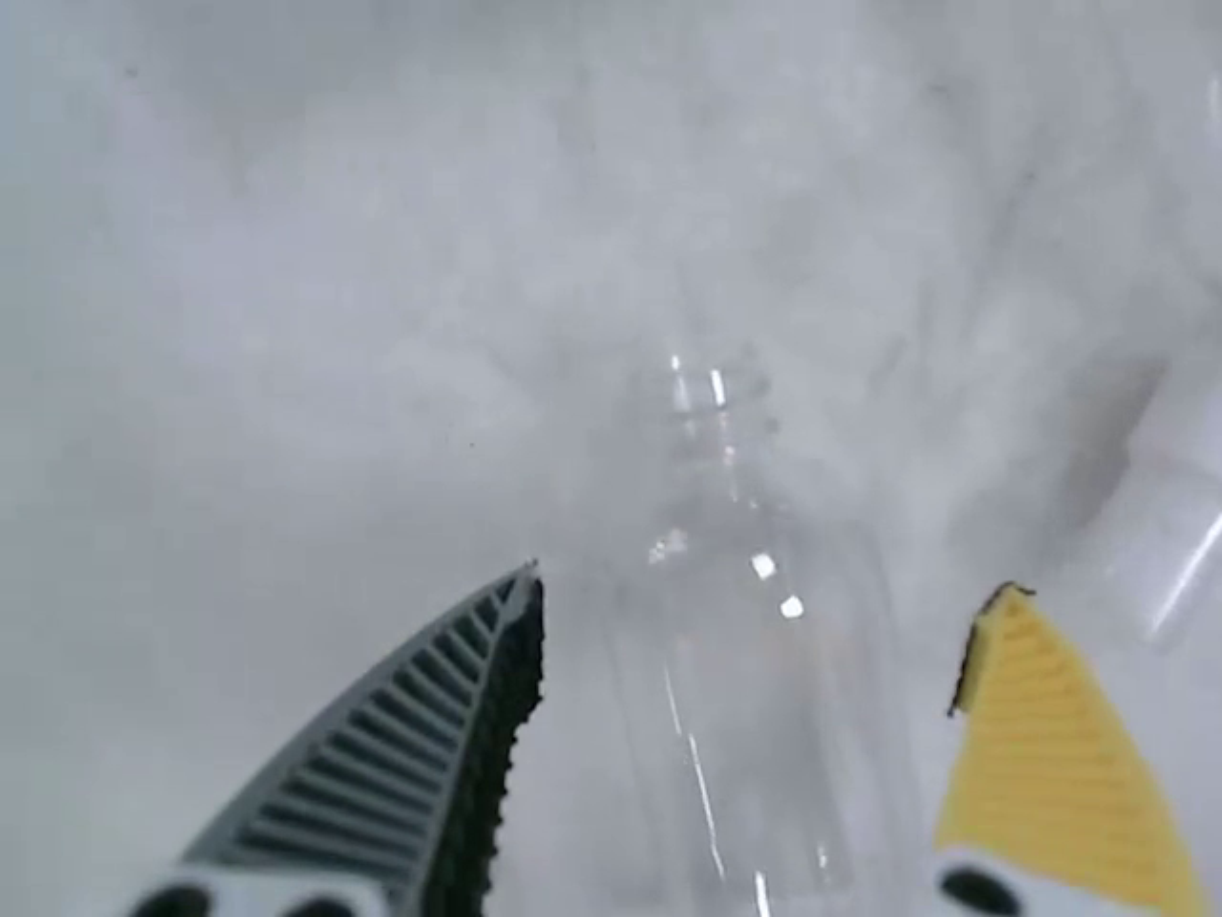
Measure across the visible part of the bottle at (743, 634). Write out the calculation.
True span ≈ 5.0 cm
Endpoints: (606, 636), (890, 632)
Apparent span = √((890 - 606)² + (636 - 632)²) = 284 px
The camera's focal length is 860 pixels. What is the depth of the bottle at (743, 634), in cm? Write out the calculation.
Depth = focal length × true span / apparent span = 860 × 5.0 / 284 = 15.1 cm
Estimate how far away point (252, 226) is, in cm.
14.5
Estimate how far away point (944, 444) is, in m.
0.143
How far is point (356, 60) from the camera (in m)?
0.137
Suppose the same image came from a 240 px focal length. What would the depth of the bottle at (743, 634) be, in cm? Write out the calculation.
Depth = focal length × true span / apparent span = 240 × 5.0 / 284 = 4.2 cm
